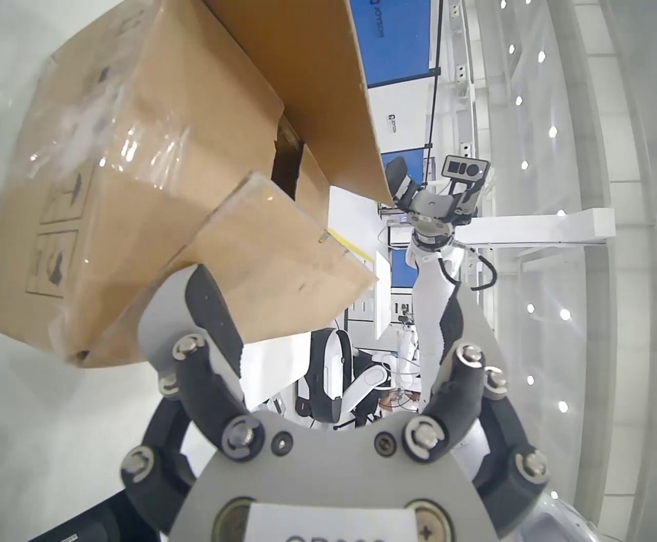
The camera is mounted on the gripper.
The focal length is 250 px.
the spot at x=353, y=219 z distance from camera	3.65 m
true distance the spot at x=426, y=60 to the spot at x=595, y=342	5.85 m
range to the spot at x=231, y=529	0.05 m
